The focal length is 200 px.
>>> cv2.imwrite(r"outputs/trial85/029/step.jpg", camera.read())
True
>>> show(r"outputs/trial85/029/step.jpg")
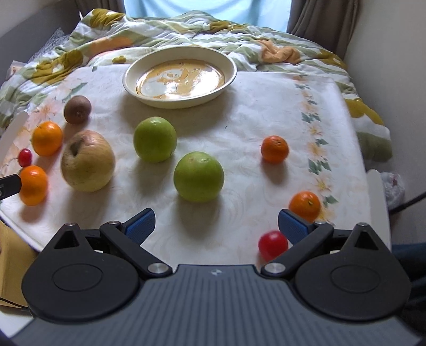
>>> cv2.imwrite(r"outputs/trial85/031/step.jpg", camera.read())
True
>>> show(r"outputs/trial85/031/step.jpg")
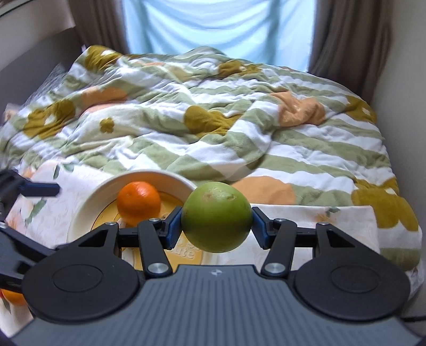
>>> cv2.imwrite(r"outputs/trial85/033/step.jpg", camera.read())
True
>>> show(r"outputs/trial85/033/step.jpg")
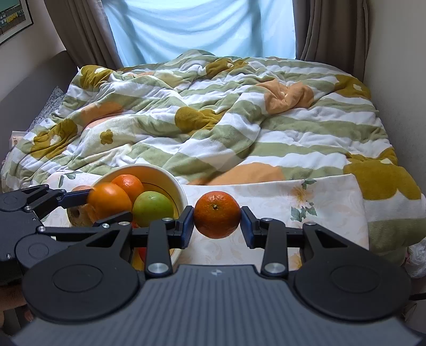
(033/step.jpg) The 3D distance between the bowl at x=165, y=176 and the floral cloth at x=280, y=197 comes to 16.2 centimeters.
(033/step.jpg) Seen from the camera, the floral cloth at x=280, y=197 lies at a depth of 26.3 centimeters.
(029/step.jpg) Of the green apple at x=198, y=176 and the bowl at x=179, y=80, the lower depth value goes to the green apple.
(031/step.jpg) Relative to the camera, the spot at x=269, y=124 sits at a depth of 60.0 centimeters.
